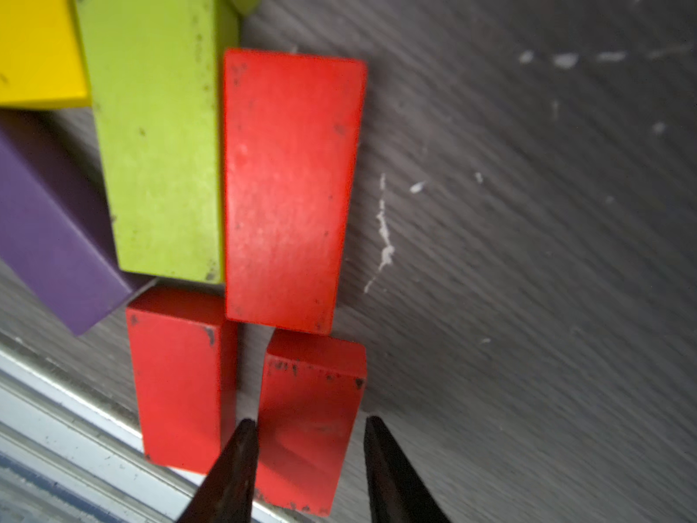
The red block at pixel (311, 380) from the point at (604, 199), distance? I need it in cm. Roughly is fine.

Estimated: 8 cm.

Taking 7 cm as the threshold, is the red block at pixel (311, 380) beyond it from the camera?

yes

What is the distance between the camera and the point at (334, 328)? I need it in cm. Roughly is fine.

Its depth is about 9 cm.

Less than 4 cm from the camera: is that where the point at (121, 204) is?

no

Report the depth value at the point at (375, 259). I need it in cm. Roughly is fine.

Around 8 cm.

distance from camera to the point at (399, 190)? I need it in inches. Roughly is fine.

About 3 in from the camera.

